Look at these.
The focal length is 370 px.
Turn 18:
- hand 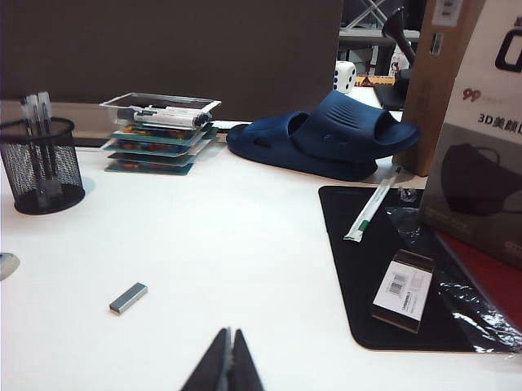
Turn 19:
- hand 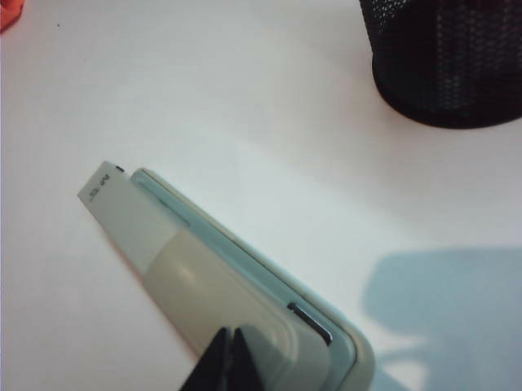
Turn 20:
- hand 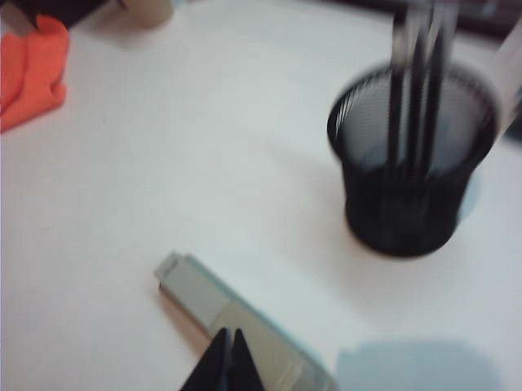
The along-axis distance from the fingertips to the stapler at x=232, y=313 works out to 3.9 inches.
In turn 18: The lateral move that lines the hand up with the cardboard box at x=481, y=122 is 8.4 inches right.
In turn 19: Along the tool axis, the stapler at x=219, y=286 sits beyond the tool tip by 0.9 inches.
